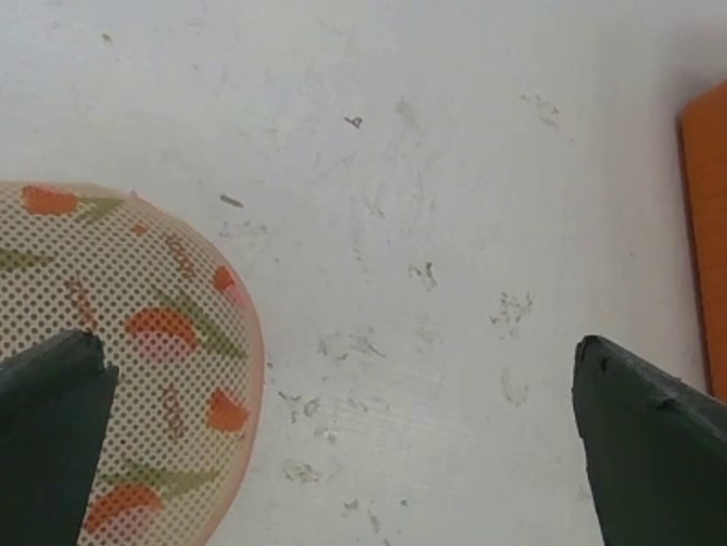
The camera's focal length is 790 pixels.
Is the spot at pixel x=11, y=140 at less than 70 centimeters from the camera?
Yes.
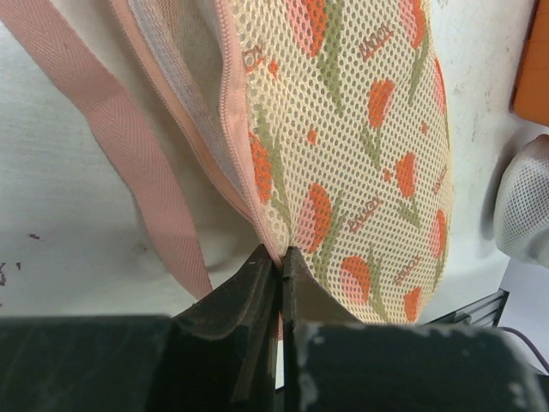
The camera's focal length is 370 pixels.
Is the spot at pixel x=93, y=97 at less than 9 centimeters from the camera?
No.
